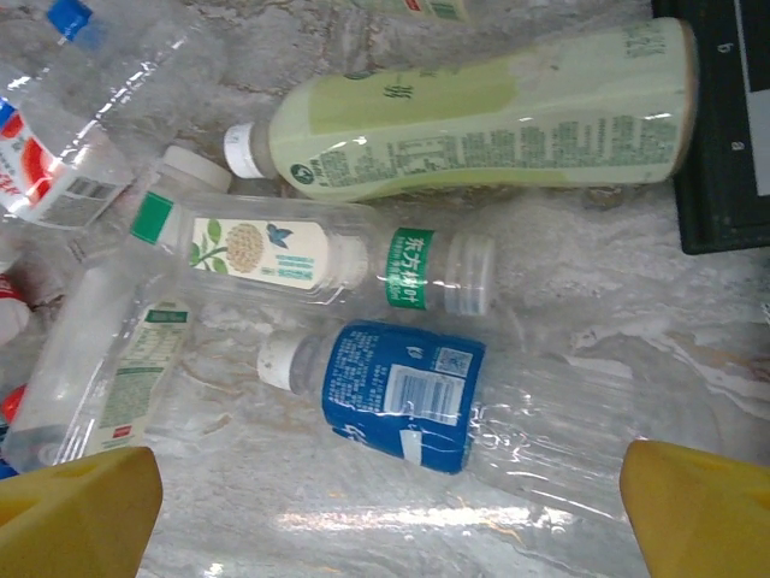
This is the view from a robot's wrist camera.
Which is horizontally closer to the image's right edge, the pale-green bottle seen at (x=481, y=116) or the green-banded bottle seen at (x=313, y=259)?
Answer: the pale-green bottle
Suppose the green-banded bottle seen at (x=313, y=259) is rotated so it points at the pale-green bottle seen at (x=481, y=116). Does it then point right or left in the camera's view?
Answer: right
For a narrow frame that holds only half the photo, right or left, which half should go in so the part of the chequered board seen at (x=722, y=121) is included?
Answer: right
